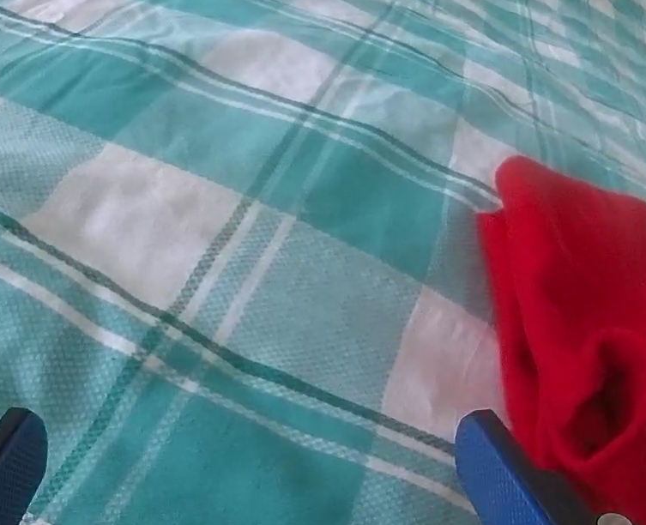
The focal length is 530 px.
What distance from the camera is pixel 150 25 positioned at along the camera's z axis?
1.093ft

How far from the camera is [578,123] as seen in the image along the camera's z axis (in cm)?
47.7

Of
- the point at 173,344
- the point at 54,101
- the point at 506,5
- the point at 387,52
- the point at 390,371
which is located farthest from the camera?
the point at 506,5

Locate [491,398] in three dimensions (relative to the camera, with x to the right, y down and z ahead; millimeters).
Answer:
(77, 60, 226)

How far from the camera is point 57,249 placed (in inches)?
7.72

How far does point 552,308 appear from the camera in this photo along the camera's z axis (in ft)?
0.752

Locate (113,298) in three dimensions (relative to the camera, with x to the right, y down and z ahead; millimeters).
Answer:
(-80, 14, 192)

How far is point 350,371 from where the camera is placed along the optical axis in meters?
0.209

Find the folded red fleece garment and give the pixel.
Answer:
(616,332)

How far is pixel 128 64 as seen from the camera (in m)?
0.290

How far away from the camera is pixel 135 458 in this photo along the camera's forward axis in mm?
155

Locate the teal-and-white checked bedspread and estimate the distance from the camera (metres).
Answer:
(101, 178), 0.227 metres

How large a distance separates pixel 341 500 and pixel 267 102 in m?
0.224

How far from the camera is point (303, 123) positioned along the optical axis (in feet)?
0.976

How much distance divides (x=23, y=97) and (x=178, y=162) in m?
0.101

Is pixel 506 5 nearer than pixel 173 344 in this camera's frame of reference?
No

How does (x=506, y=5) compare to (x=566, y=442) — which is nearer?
(x=566, y=442)

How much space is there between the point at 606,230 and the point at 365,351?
0.171 m

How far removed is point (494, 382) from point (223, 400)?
126 millimetres
